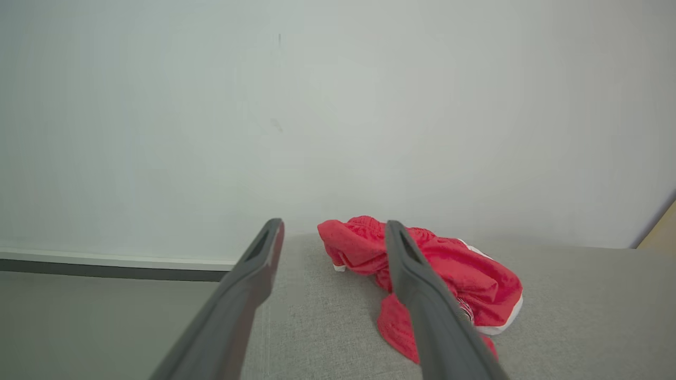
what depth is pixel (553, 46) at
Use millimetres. Estimated at 538 mm.
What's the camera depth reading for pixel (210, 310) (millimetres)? Somewhere near 66 mm.
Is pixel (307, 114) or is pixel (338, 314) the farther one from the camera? Pixel (307, 114) lies farther out.
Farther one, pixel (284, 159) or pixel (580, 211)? Pixel (580, 211) is further.
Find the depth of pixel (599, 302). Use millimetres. 327 mm.
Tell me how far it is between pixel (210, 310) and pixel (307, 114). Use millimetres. Just about 511 mm.
